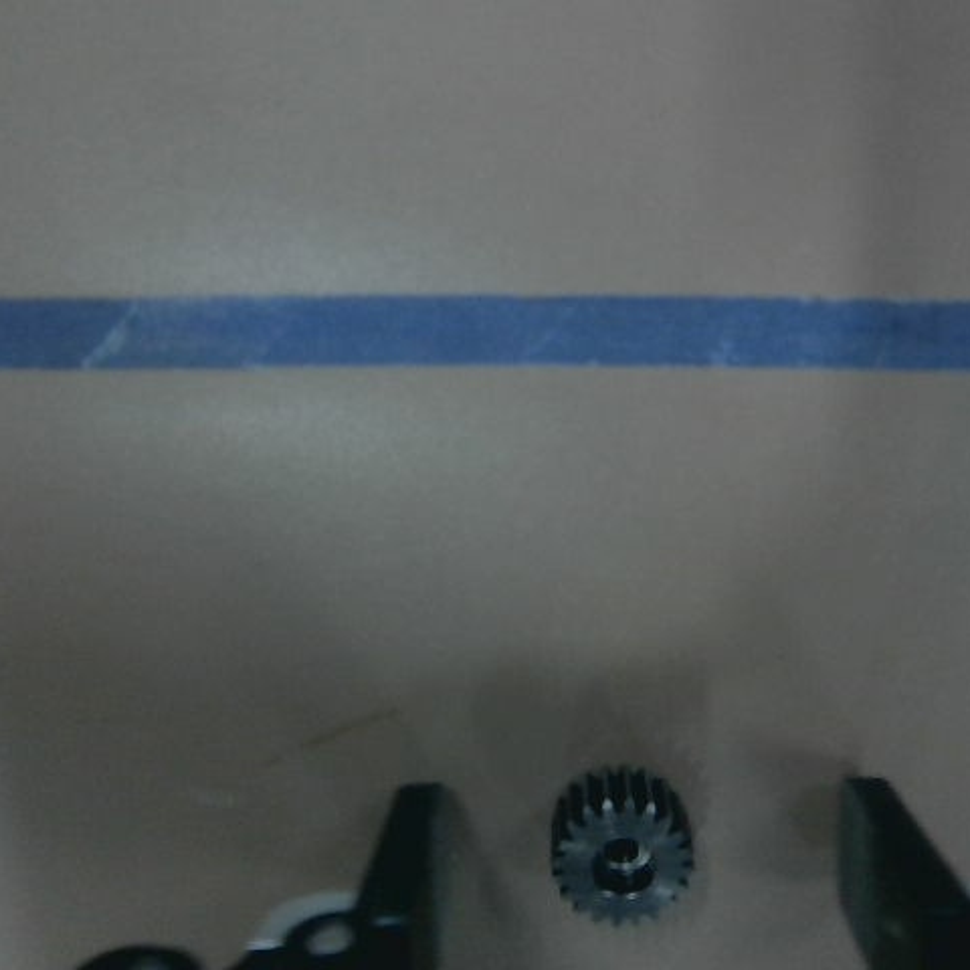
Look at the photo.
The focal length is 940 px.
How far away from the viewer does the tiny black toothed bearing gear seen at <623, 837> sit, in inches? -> 5.7 in
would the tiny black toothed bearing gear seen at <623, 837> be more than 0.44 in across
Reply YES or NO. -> YES
